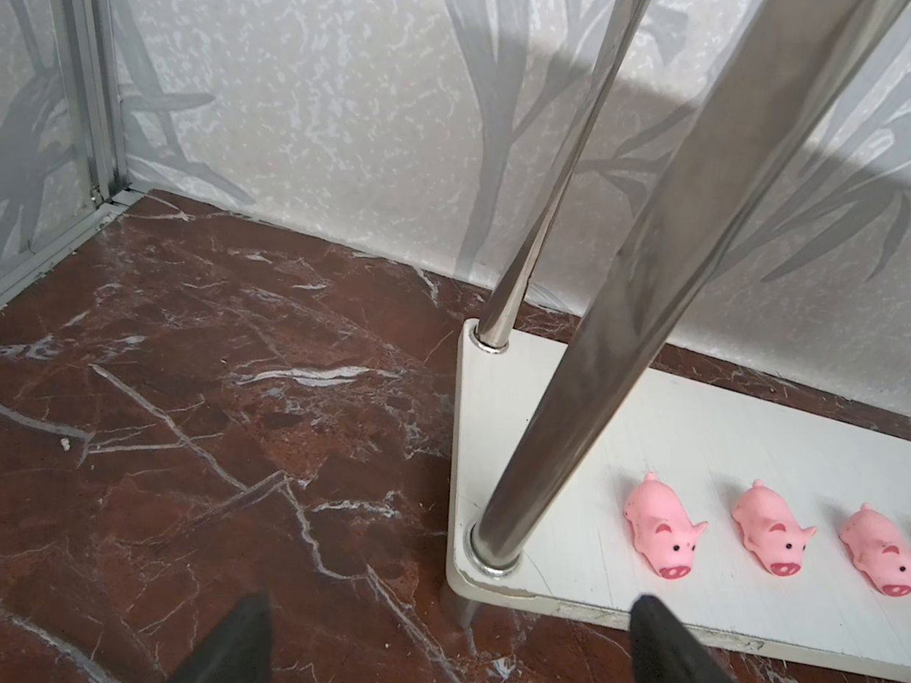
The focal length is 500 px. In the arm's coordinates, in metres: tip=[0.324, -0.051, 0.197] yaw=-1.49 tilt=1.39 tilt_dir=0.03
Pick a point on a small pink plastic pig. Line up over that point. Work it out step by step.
Small pink plastic pig: at (664, 532)
Where the gripper would land: below the picture
Error right in the picture ≈ 0.146 m
Error up in the picture ≈ 0.106 m
Picture right, in the arm's axes = (cos(yaw), sin(yaw)) = (cos(-1.49), sin(-1.49)) = (0.081, -0.997)
Picture up, in the arm's axes = (-sin(yaw), cos(yaw)) = (0.997, 0.081)
Move = error right × picture right + error up × picture up = 0.146 × (0.081, -0.997) + 0.106 × (0.997, 0.081) = (0.118, -0.137) m
Goal = tip + move = (0.324, -0.051) + (0.118, -0.137) = (0.442, -0.188) m
Distance to move = √(0.118² + (-0.137)²) = 0.181 m
Lined up before the move (within 0.02 m)? 0.181 ≥ 0.02, so no
